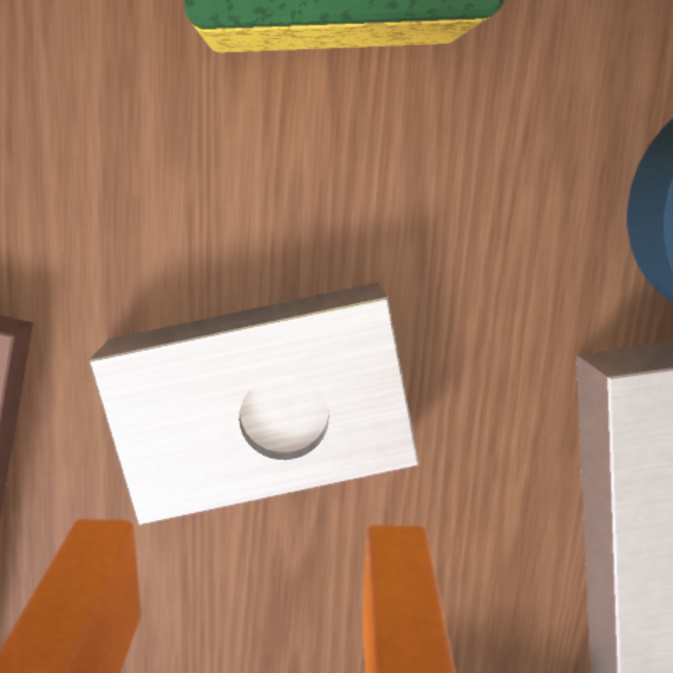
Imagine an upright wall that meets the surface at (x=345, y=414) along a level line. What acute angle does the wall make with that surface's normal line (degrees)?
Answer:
0°
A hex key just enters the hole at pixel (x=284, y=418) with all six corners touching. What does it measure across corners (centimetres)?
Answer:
2 cm
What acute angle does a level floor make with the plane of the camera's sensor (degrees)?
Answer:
15°
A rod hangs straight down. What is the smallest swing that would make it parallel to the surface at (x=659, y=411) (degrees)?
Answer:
90°
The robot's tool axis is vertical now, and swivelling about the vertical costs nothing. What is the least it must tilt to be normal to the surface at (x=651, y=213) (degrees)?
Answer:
90°
